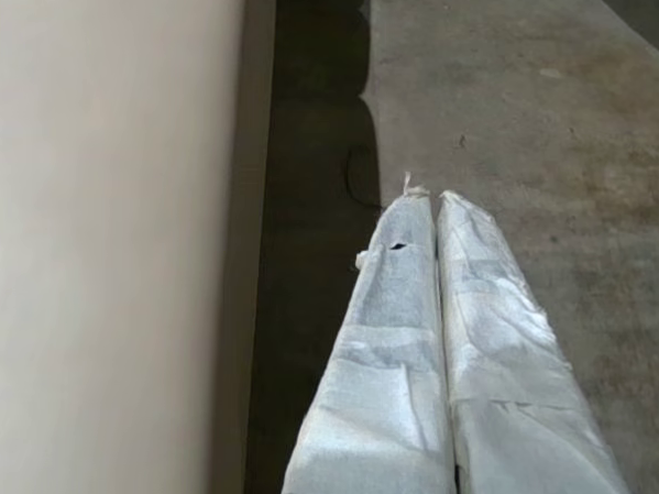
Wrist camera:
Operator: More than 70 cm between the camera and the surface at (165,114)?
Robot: no
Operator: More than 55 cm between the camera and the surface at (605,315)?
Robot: yes
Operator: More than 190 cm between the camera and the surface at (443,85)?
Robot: no
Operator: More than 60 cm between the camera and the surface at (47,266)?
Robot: no
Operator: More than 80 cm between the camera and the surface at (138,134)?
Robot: no
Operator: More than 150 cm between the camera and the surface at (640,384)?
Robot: no
